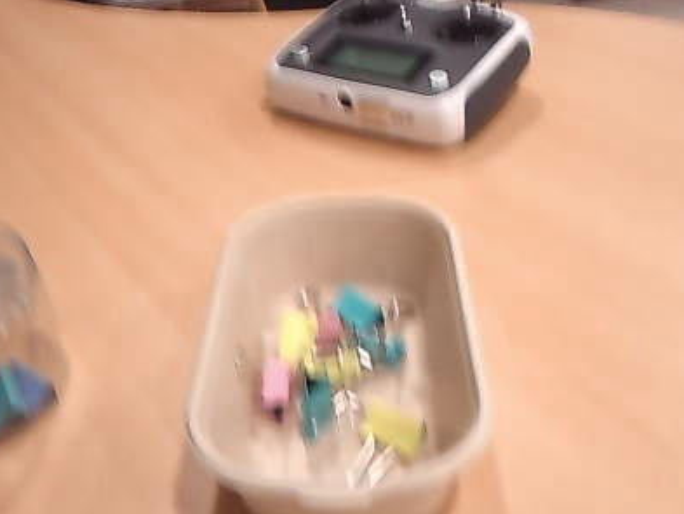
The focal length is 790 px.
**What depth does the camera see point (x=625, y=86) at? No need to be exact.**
63 centimeters

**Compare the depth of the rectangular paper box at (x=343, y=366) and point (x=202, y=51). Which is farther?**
Point (x=202, y=51)

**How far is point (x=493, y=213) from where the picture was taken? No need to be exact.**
49 centimeters

